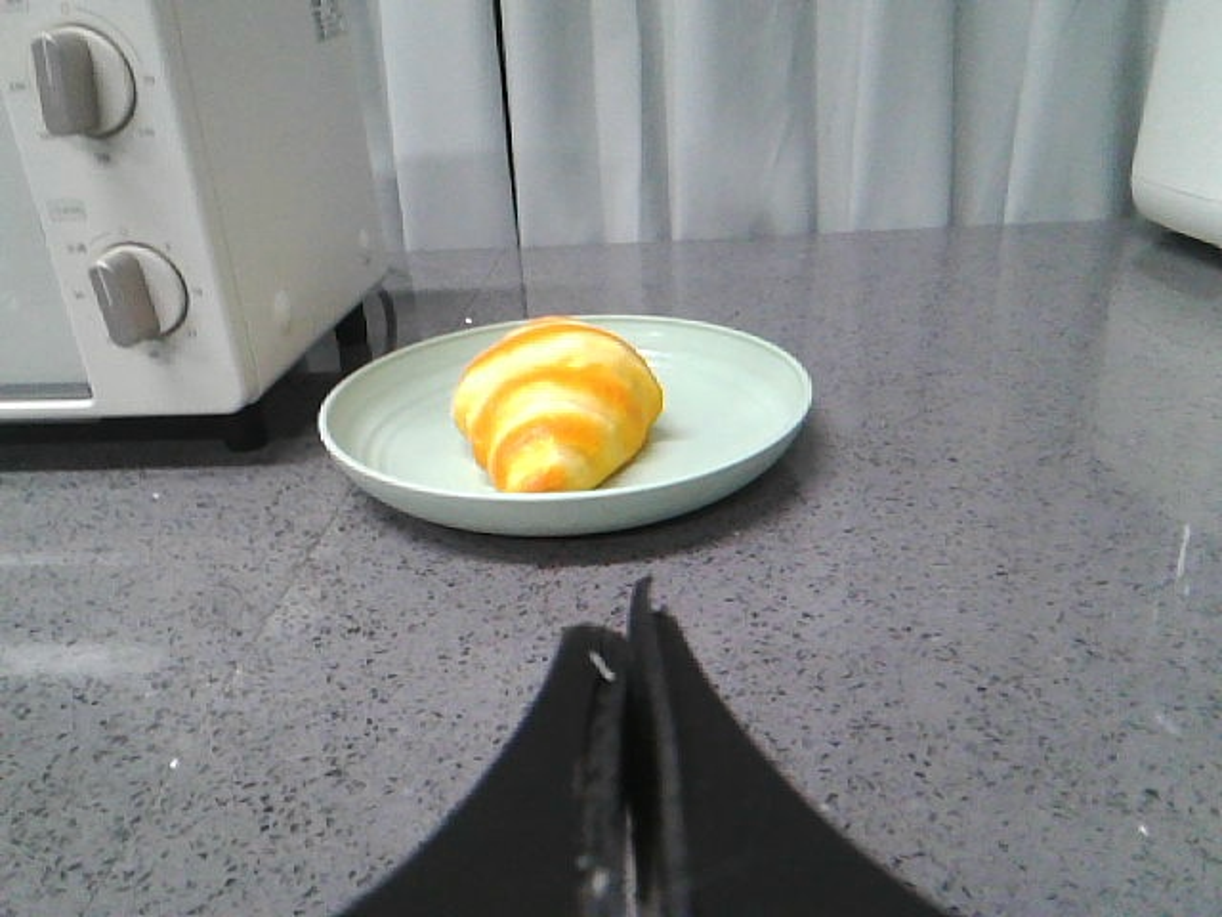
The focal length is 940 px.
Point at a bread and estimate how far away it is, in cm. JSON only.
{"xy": [558, 405], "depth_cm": 33.9}
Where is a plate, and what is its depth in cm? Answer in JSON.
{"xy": [736, 390], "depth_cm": 42.0}
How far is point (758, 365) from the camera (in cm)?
41.9
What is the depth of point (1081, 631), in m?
0.265
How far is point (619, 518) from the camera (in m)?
0.303
